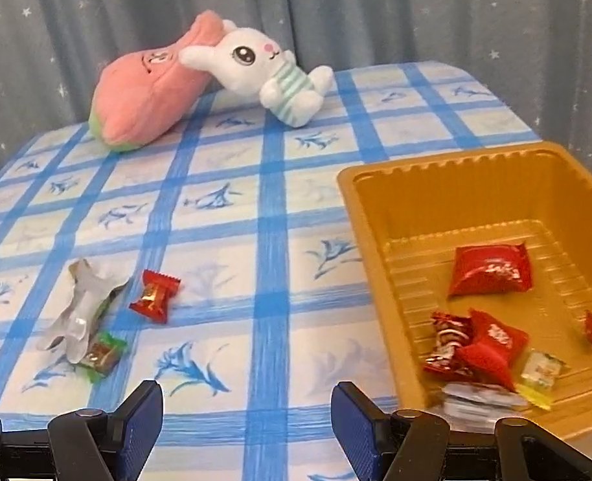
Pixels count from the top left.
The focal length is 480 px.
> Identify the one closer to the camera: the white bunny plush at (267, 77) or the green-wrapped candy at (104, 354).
The green-wrapped candy.
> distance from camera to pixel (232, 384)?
Roughly 31.6 cm.
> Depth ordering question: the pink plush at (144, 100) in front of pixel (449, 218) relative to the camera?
No.
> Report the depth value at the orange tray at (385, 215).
Roughly 40.4 cm.
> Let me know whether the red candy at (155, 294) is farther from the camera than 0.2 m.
Yes.
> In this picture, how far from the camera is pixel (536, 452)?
Roughly 7.7 cm.
